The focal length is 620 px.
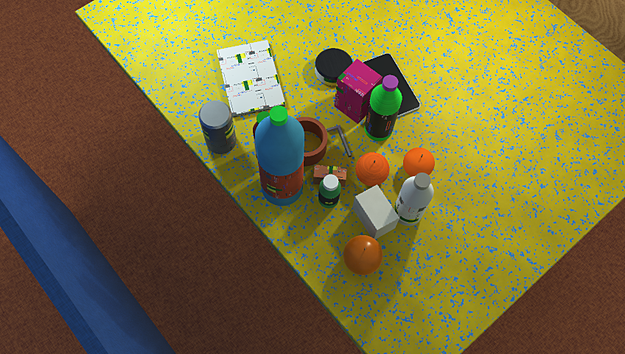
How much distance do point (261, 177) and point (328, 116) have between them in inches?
9.99

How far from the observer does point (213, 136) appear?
49.62 inches

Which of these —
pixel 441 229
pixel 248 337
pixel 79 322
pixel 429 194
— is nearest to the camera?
pixel 79 322

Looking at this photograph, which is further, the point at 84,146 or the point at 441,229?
the point at 84,146

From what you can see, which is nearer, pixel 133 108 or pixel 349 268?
pixel 349 268

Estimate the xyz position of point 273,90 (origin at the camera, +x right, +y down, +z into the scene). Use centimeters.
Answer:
(-8.7, -19.4, 139.6)

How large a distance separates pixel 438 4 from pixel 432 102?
28.1 cm

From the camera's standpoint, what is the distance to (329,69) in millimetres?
1394

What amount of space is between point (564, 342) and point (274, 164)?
54.37 inches

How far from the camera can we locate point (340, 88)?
4.311 ft

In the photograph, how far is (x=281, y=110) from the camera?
1033 mm

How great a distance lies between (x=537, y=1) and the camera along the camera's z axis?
1.53m

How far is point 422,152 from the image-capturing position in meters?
1.29

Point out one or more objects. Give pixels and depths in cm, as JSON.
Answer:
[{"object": "book", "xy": [250, 78], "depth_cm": 140.7}, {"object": "box", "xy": [329, 170], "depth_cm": 129.1}, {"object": "bottle", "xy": [383, 109], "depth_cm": 124.1}]

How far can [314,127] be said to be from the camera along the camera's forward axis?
1.34 m

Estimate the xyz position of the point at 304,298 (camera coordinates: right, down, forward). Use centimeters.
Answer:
(-2.8, 39.9, 204.9)

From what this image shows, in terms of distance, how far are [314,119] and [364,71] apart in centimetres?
14.6

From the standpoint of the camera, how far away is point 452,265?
1255 mm
